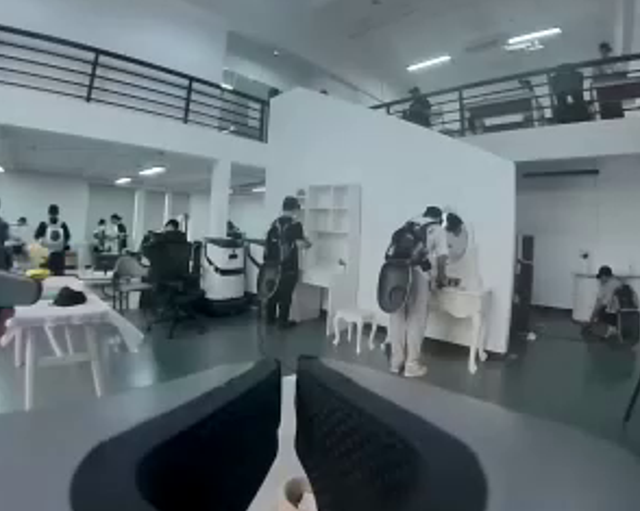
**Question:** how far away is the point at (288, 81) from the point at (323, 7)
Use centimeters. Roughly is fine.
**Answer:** 213

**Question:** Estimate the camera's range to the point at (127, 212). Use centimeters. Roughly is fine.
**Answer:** 727

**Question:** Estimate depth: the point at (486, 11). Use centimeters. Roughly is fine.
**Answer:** 506

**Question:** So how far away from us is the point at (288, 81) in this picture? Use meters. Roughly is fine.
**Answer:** 7.14

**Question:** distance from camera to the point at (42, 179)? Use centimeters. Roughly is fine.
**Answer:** 555

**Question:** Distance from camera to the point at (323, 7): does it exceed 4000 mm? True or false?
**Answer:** True.

